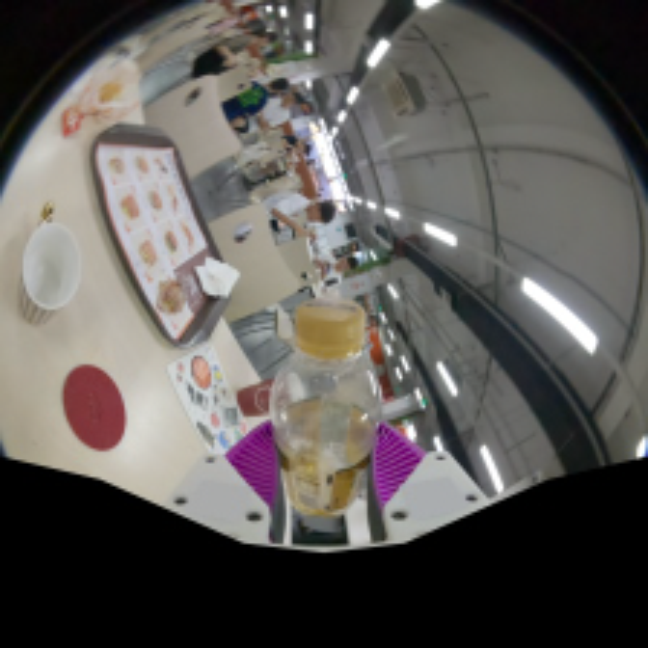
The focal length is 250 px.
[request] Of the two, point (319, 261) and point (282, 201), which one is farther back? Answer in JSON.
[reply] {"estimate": "point (319, 261)"}
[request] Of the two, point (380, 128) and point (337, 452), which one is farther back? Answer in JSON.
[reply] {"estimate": "point (380, 128)"}
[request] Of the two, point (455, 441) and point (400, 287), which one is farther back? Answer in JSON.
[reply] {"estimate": "point (400, 287)"}
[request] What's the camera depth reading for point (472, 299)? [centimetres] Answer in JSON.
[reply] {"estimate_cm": 371}
